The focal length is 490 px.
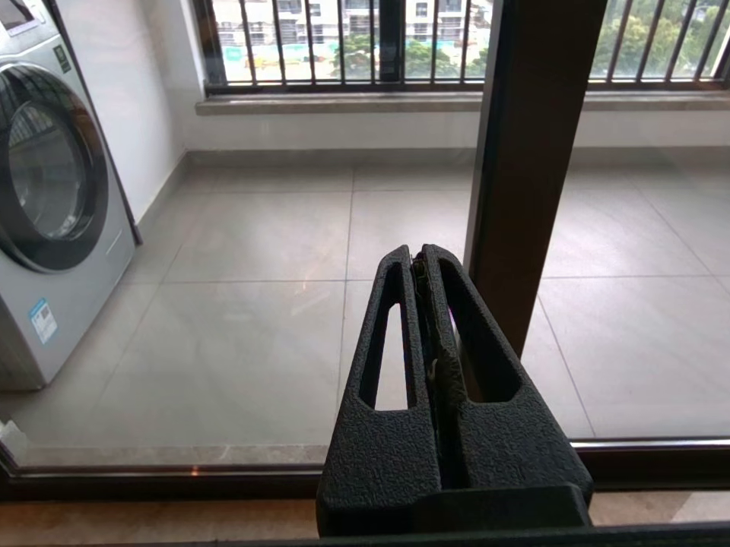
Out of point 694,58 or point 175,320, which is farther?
point 694,58

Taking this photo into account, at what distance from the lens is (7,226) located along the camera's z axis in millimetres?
1076

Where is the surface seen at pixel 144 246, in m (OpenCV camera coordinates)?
(-0.683, -0.085, 1.532)

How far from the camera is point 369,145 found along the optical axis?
6.640 feet

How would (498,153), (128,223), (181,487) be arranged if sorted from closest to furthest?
(498,153)
(181,487)
(128,223)

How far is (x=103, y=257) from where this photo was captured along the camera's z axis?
146.2 centimetres

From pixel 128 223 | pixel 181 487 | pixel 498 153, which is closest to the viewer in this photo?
pixel 498 153

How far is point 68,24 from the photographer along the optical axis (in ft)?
4.46

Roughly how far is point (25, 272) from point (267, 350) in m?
0.58

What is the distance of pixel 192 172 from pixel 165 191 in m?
0.15

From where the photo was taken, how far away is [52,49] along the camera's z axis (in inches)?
48.44

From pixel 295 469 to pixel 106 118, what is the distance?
1.25 metres

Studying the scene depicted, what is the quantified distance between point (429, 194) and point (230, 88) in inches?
40.62

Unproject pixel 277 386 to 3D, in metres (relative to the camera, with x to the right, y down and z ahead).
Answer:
(-0.201, 0.257, 1.129)

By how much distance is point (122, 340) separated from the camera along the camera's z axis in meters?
1.28

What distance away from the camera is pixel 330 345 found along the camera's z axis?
3.960 ft

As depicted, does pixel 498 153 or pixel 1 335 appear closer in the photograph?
pixel 498 153

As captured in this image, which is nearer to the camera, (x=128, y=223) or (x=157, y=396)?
(x=157, y=396)

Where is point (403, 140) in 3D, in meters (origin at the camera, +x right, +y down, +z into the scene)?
(0.155, -0.553, 2.020)

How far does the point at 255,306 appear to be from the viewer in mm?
1319

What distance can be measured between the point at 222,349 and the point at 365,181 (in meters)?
0.83

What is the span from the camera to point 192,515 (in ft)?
3.30

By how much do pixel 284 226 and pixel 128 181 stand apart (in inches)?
22.55
